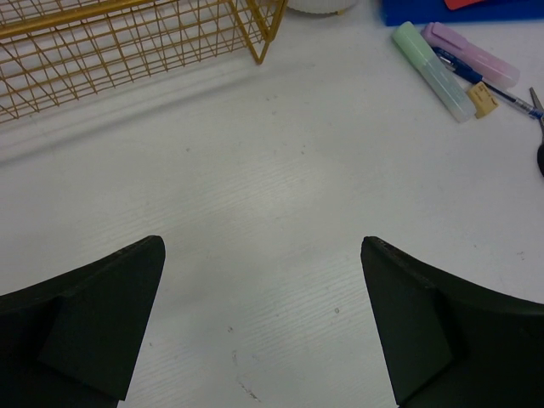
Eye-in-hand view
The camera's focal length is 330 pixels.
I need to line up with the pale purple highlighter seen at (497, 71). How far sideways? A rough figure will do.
Right: 10 in
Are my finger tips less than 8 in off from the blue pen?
No
